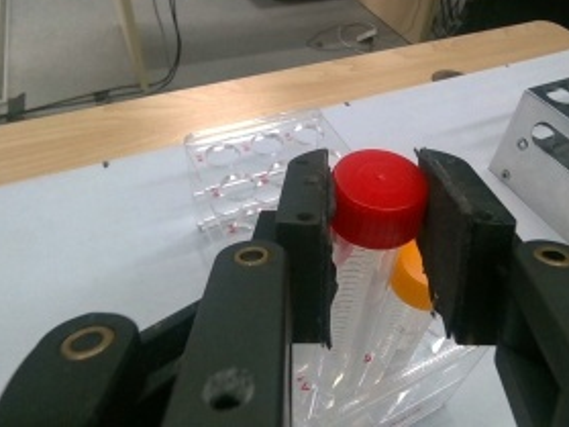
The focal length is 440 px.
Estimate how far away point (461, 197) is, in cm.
8.3
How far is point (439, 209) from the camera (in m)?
0.09
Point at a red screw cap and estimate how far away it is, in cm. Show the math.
Position in the image: (390, 211)
Edge pixels: (337, 199), (425, 199)
Size in the image = 425 - 337 = 88 px
Physical size ~ 1.9 cm
Depth = focal length * physical size / size in the image = 440 * 1.9 / 88 = 9.5 cm
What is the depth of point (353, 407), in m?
0.14
